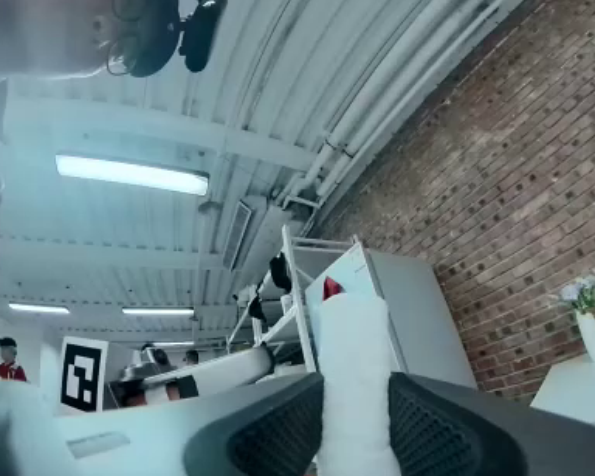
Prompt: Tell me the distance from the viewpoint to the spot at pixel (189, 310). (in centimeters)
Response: 411.1 cm

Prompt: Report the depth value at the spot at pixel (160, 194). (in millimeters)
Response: 2414 mm

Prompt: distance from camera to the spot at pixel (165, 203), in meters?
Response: 2.529 m

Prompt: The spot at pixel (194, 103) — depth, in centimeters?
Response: 173.1 cm

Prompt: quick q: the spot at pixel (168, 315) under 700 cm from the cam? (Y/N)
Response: Y

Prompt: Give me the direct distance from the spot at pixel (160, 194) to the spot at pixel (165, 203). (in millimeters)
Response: 141 mm

